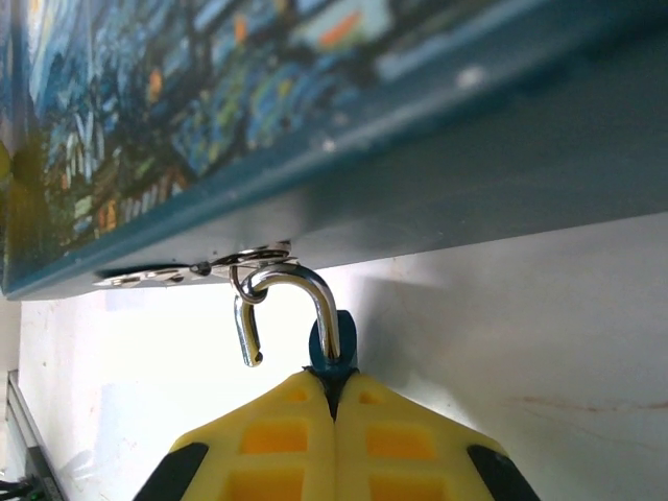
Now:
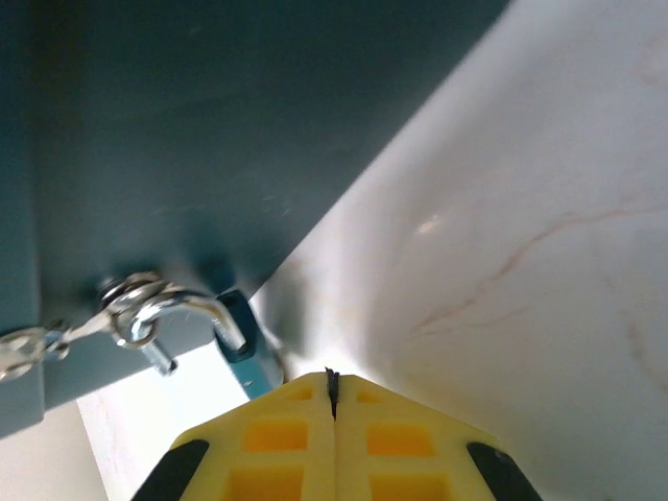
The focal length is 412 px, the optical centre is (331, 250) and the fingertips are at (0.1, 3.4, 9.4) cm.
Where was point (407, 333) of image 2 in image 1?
[502, 397]
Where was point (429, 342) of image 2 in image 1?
[523, 417]
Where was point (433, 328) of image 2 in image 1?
[536, 409]
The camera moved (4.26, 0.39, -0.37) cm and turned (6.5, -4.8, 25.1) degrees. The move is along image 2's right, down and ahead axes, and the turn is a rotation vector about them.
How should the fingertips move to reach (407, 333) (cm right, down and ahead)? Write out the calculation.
In image 1: (502, 397)
Lens distortion: small
With the camera's turn undone = (502, 397) rotated by (-6.5, 4.8, -25.1) degrees = (612, 355)
Shift in x = 612 − 407 = 205 px
Pixels from centre = 612 − 331 = 281 px
Depth = (focal length × move right − pixels from centre × move ahead) / shift = (412 × 4.26 − 281 × (-0.37)) / 205 = (1755.12 − (-103.97)) / 205 = 1859.09 / 205 = 9.1 cm
Right of the camera = (x − centre x) × depth / focal length = (407 − 331) × 9.1 / 412 = 1.7 cm
Down from the camera = (y − centre y) × depth / focal length = (333 − 250) × 9.1 / 412 = 1.8 cm
Offset = (right, down, depth) − fingertips = (1.7, 1.8, 9.1) − (0.1, 3.4, 9.4) = (1.6, -1.6, -0.3) cm
Between the fingers? maybe
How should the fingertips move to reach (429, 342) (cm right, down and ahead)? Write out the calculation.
In image 1: (523, 417)
Lens distortion: small
With the camera's turn undone = (523, 417) rotated by (-6.5, 4.8, -25.1) degrees = (645, 366)
Shift in x = 645 − 429 = 216 px
Pixels from centre = 645 − 331 = 314 px
Depth = (focal length × move right − pixels from centre × move ahead) / shift = (412 × 4.26 − 314 × (-0.37)) / 216 = (1755.12 − (-116.18)) / 216 = 1871.3 / 216 = 8.7 cm
Right of the camera = (x − centre x) × depth / focal length = (429 − 331) × 8.7 / 412 = 2.1 cm
Down from the camera = (y − centre y) × depth / focal length = (342 − 250) × 8.7 / 412 = 1.9 cm
Offset = (right, down, depth) − fingertips = (2.1, 1.9, 8.7) − (0.1, 3.4, 9.4) = (2.0, -1.5, -0.7) cm
Between the fingers? maybe
